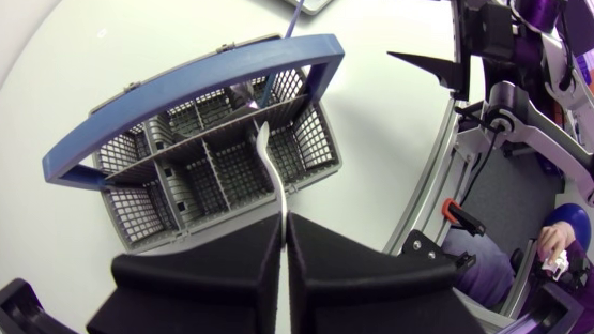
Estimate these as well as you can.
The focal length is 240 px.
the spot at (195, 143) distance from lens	21.7cm
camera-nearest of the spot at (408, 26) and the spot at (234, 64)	the spot at (234, 64)
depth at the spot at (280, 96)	27.6cm
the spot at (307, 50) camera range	12.4cm
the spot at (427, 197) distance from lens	33.0cm
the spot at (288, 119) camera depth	28.8cm
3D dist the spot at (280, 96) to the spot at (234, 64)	16.9cm
